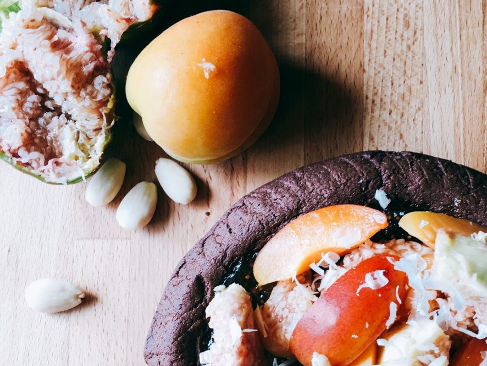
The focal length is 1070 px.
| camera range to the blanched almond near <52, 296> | 420 mm. |
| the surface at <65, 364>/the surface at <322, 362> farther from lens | The surface at <65, 364>. |
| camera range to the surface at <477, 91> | 417 mm. |
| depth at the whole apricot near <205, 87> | 377 mm. |
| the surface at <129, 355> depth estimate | 421 mm. |
